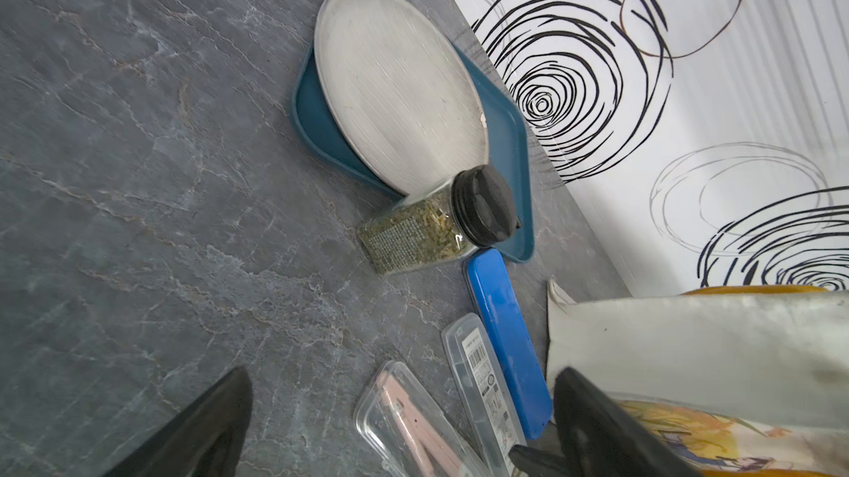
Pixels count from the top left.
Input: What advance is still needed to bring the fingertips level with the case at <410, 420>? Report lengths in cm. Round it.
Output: 6
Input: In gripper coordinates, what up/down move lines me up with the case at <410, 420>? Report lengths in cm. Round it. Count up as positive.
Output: -13
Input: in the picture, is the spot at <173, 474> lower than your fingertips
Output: yes
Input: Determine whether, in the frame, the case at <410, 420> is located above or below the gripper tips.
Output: below
